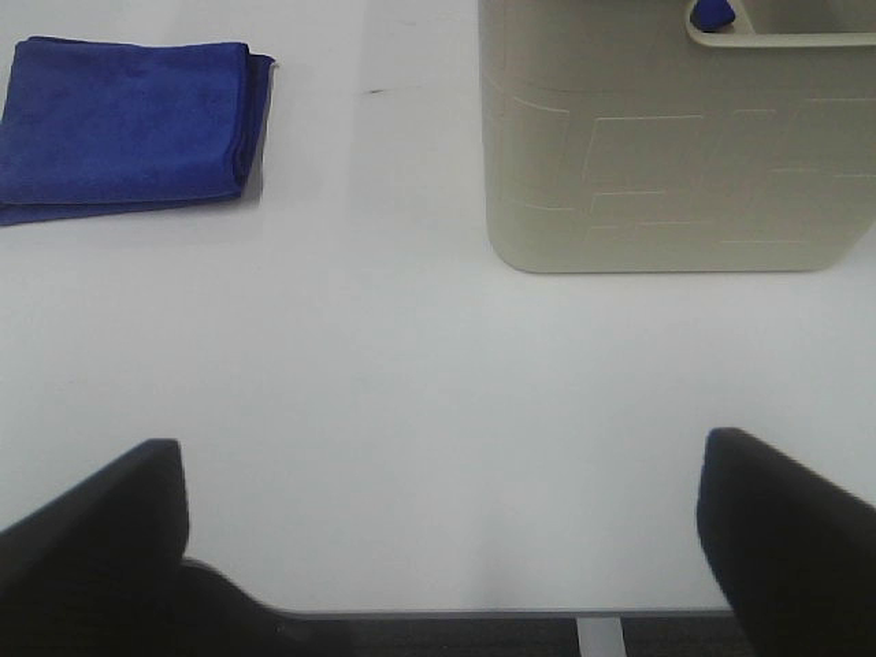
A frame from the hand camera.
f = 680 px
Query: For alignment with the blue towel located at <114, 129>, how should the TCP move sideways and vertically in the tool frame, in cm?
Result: That's 19.8 cm left and 2.0 cm up.
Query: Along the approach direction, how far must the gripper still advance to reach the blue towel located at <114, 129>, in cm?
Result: Around 35.3 cm to go.
